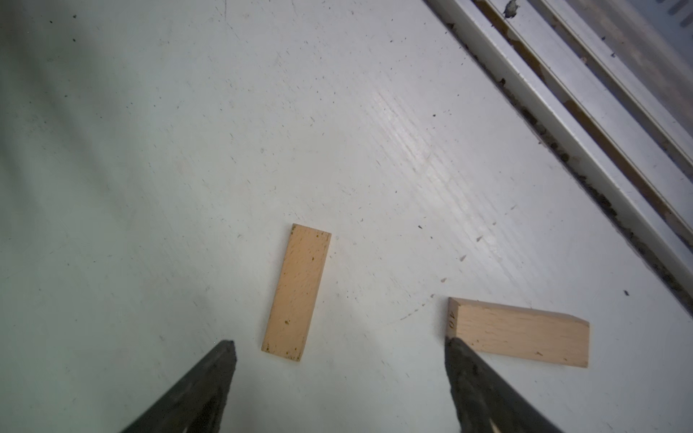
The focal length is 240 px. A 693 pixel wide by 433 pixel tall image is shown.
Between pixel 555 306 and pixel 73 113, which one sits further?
pixel 73 113

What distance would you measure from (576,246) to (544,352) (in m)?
0.066

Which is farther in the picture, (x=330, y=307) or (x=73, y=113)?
(x=73, y=113)

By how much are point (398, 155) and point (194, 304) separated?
16.4 centimetres

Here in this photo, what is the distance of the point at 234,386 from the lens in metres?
0.156

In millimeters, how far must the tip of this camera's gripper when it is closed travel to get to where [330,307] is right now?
62

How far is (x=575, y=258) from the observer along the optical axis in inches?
5.97

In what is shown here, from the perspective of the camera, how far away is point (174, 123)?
17.2cm

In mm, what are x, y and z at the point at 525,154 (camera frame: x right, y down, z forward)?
(119, -36, 159)

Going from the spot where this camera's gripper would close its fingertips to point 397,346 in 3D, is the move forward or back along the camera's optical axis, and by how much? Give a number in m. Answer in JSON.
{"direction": "forward", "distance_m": 0.057}

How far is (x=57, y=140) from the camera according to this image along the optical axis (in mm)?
176

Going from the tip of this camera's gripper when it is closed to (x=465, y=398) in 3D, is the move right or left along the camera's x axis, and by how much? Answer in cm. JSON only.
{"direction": "right", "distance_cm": 4.1}

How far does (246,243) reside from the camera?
0.162 m

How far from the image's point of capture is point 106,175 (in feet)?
0.564

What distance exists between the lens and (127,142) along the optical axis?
0.173 m

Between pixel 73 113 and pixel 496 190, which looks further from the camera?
pixel 73 113

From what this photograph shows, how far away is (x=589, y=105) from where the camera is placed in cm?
16.0

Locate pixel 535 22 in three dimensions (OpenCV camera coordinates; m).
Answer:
(0.131, -0.122, 0.165)

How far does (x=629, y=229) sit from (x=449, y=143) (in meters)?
0.125

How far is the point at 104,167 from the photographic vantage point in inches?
6.79

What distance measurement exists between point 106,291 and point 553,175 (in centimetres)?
30.7

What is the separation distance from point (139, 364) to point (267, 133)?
0.168 meters

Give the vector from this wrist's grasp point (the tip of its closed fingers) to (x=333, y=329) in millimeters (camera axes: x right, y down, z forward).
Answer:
(-7, 19, 60)

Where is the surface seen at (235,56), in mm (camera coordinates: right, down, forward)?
(-78, -106, 174)

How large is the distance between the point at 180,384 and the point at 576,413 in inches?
8.28
